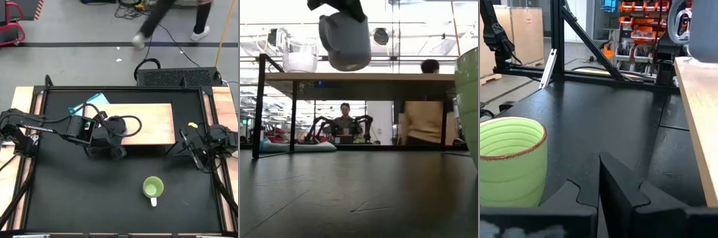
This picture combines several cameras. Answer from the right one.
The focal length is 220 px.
### is the green mug at (x=503, y=162) on the gripper's right side
Format: JSON
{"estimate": false}

### Relative to the claw's center line in the wrist camera, how far up or down is the green mug at (x=503, y=162) in mm? Format: JSON Count up as positive.
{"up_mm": -53}

### what's the forward distance to the green mug at (x=503, y=162) from the fingertips along the approach axis
(Unit: mm) Format: JSON
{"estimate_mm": 87}

